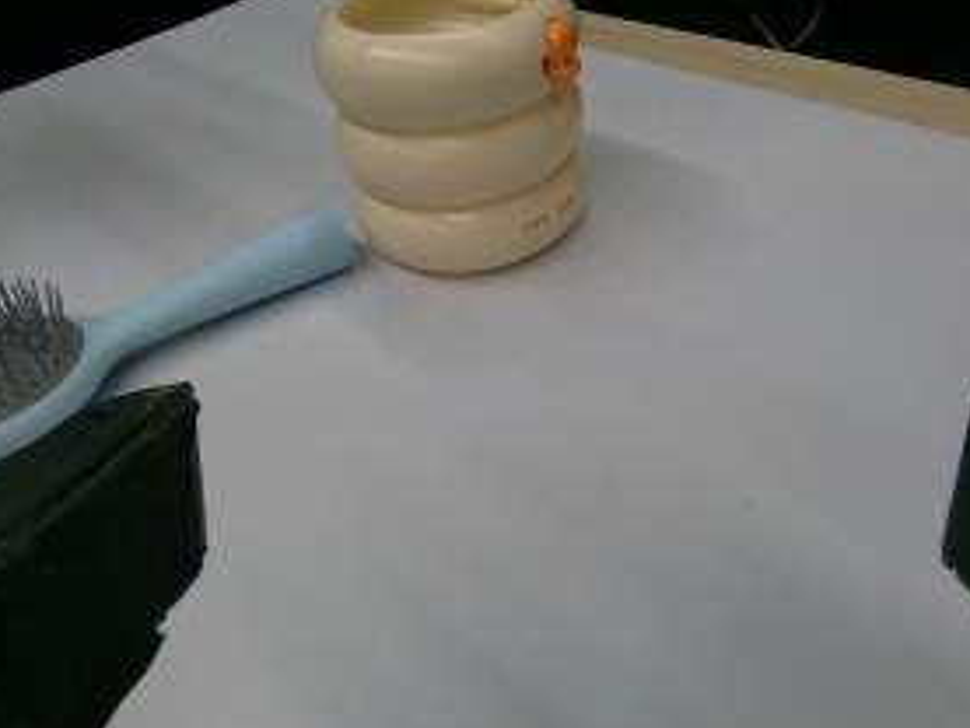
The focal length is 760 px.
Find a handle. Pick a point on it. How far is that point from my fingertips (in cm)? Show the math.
Where the fingertips would meet: pixel (556, 394), depth ≈ 11.2 cm
Handle: pixel (299, 253), depth ≈ 31.3 cm
Forward = object depth − fingertip depth = 31.3 − 11.2 = 20.1 cm
Right of the fingertips ≈ -9.0 cm
Down from the fingertips ≈ -4.6 cm
Distance = √(forward² + right² + down²) = √(20.1² + (-9.0)² + (-4.6)²) = 22.5 cm
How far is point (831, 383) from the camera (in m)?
0.250
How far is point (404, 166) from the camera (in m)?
0.282
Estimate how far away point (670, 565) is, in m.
0.209
